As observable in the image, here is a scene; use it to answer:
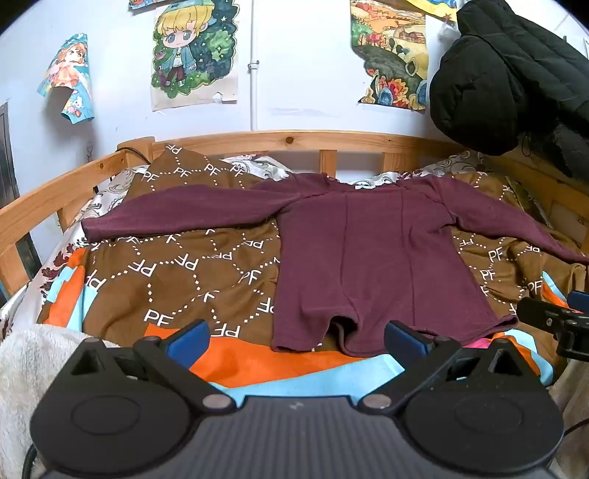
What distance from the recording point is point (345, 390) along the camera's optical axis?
0.226 meters

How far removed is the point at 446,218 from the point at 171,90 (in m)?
0.788

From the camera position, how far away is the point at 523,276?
14.31 inches

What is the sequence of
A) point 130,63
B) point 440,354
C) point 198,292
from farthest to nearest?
1. point 130,63
2. point 198,292
3. point 440,354

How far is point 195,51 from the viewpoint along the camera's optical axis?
569 millimetres

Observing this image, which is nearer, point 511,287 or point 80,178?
point 511,287

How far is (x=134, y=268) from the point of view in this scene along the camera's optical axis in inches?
11.80

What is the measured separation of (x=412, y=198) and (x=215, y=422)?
0.614 meters

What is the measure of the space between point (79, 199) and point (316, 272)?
0.488 metres

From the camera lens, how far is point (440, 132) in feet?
2.488

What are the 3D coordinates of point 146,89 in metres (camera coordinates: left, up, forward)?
(0.441, 0.484, 0.599)

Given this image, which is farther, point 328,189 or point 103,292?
point 328,189

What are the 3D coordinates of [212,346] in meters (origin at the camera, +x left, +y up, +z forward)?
(0.096, -0.103, 0.288)

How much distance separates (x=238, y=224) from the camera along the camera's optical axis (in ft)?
1.614

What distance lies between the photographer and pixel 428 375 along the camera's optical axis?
0.219 feet

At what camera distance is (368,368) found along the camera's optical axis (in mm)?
240

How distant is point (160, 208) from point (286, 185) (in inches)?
11.97

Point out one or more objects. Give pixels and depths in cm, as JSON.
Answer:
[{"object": "bed rail", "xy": [294, 138], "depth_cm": 68.2}, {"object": "shirt", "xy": [368, 258], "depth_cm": 46.0}, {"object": "blanket", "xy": [176, 272], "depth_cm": 34.6}]
